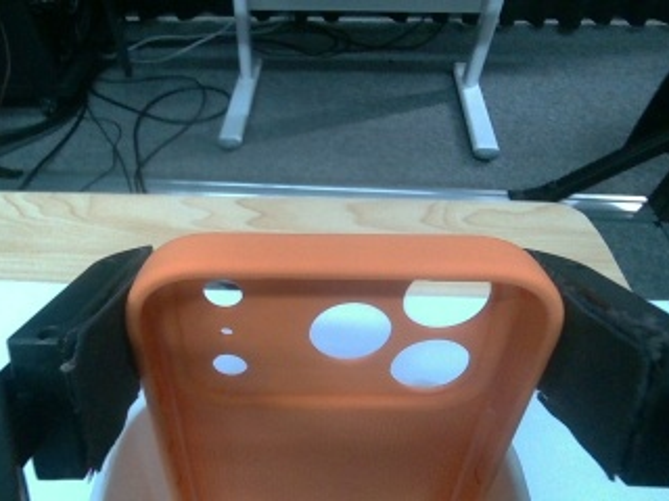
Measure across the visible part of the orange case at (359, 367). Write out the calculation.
Real size ≈ 7.2 cm
Endpoints: (141, 367), (542, 367)
Size in pixels = 542 - 141 = 401 px
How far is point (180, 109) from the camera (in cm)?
150.6
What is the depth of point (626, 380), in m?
0.066
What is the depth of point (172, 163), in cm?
133.8
